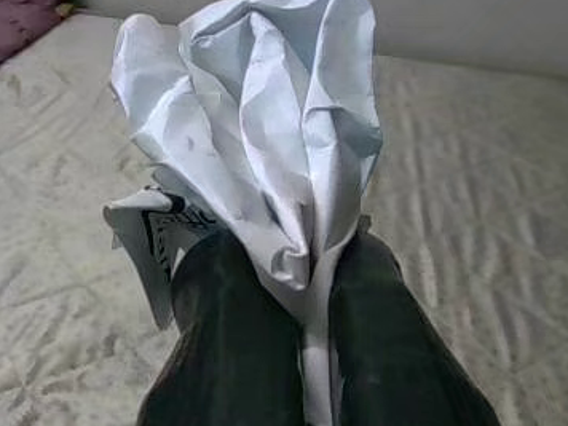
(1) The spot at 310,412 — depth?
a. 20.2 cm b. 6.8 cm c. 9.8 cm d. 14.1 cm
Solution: b.
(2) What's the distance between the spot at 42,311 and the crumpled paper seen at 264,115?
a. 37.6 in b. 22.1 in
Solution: b.
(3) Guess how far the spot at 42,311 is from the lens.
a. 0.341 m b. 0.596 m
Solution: b.
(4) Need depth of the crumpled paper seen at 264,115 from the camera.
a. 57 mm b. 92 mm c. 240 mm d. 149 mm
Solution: b.
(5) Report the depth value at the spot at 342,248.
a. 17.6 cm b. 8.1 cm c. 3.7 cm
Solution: b.
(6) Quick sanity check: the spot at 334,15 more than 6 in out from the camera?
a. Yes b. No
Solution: b.
